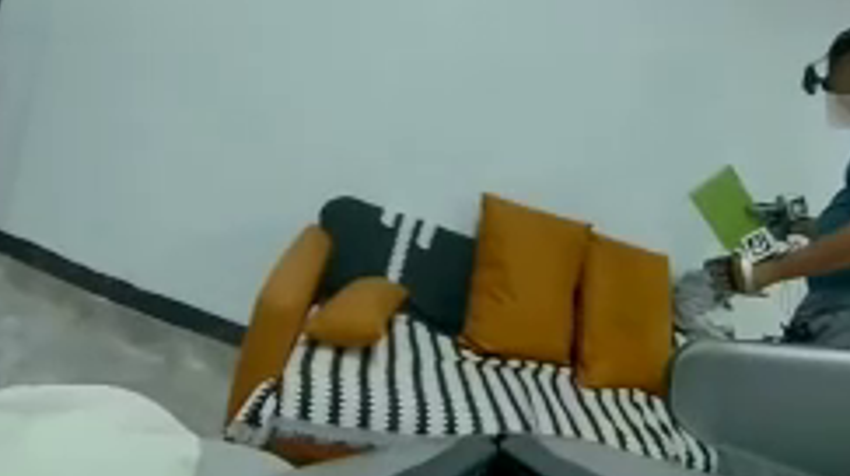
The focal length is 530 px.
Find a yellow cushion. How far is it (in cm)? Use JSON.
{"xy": [526, 267], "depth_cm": 160.0}
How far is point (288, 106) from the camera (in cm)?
162.0
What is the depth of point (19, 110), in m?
1.432
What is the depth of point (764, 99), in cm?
191.4
